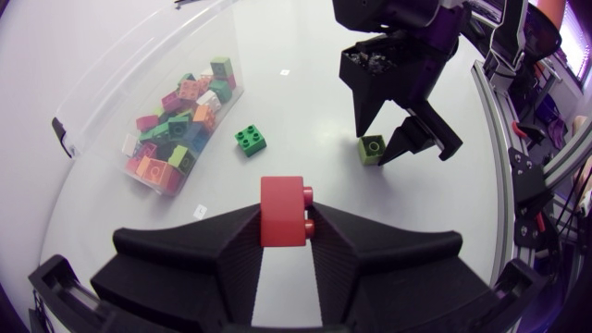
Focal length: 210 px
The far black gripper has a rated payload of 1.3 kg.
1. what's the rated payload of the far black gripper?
The far black gripper is rated for 1.3 kg.
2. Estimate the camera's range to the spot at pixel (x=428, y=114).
Looks like 164 mm.
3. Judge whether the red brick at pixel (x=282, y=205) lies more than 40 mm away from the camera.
yes
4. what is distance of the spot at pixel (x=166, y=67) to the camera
Estimated at 174 mm.
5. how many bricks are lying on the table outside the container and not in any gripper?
One
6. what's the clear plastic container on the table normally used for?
Storing or holding small items
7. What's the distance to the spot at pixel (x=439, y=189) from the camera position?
It's roughly 224 mm from the lens.
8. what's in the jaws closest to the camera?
A red toy brick
